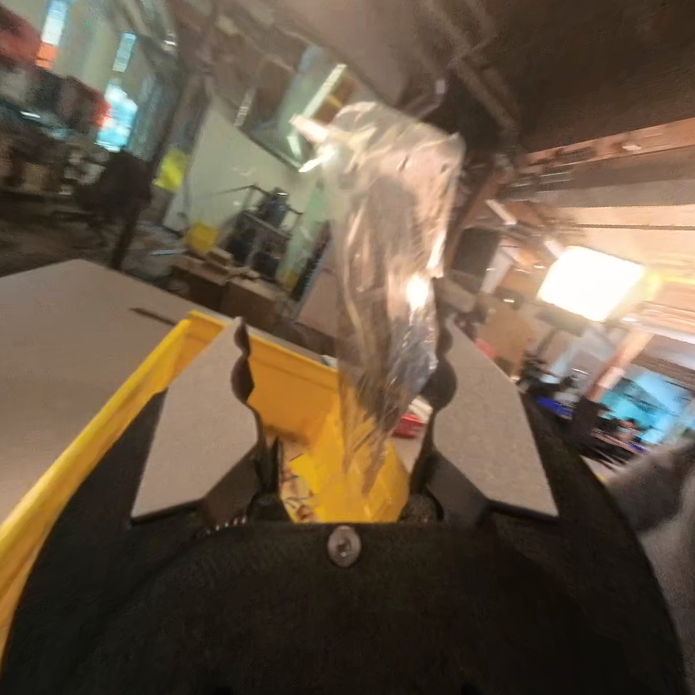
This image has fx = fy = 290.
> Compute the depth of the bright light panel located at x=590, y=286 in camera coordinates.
Approximately 1.01 m.
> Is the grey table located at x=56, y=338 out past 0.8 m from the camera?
No.
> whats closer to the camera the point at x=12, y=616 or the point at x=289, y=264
That would be the point at x=12, y=616.
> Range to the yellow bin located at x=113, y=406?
0.15 m from the camera.
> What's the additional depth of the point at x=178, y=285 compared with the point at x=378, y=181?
Estimated 2.72 m.
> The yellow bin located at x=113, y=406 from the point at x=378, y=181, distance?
Somewhere around 0.17 m.
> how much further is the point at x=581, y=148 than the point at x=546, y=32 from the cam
Close to 0.61 m.
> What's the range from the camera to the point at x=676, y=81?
Roughly 1.91 m.
